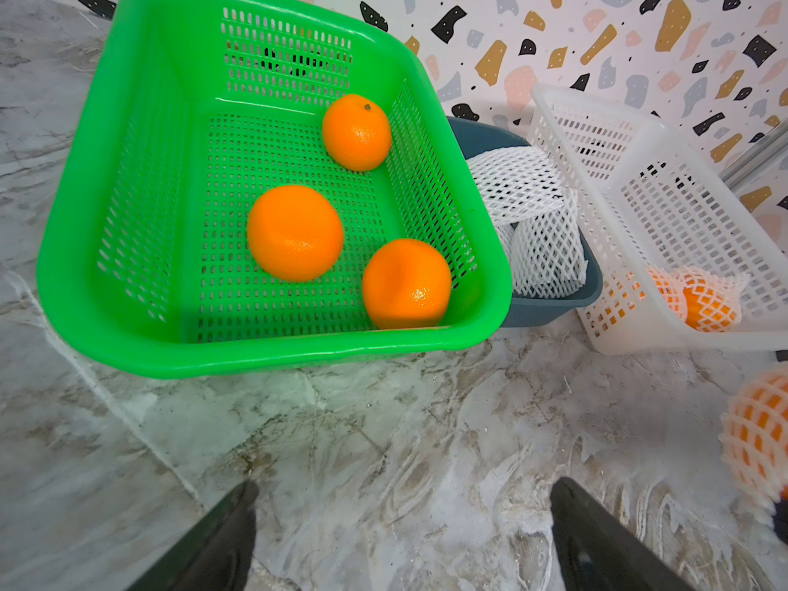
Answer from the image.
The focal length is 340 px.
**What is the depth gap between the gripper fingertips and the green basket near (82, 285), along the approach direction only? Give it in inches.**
3.4 in.

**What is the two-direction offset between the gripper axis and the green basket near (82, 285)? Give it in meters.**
0.154 m left / 0.023 m up.

